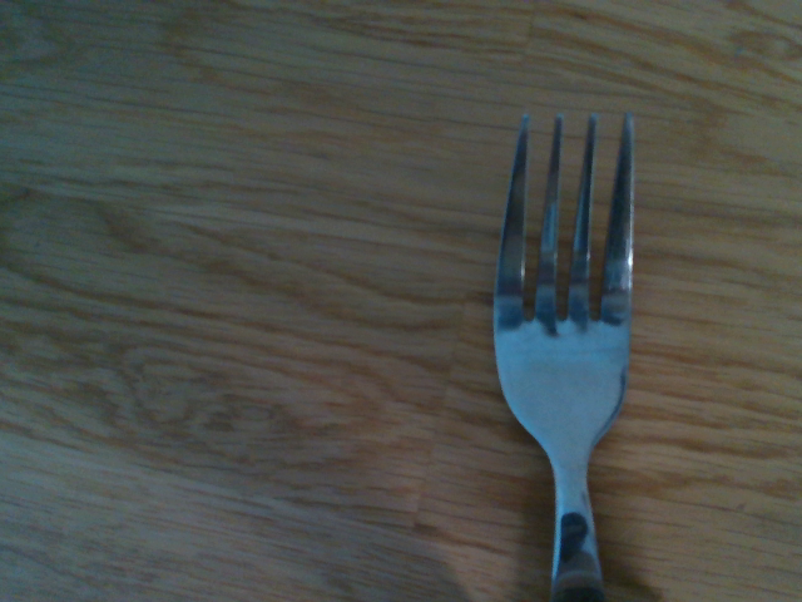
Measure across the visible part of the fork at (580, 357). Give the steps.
True size ≈ 2.6 cm
Edges: (495, 354), (628, 359)
Apparent size = sqrt((628 - 495)^2 + (359 - 354)^2) = 133 px
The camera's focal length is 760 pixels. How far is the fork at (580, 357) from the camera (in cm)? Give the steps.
Depth = focal length * true size / apparent size = 760 * 2.6 / 133 = 14.9 cm
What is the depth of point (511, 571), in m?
0.150
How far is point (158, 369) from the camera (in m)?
0.159
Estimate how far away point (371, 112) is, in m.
0.167
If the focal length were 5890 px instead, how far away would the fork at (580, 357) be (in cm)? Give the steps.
Depth = focal length * true size / apparent size = 5890 * 2.6 / 133 = 115.1 cm
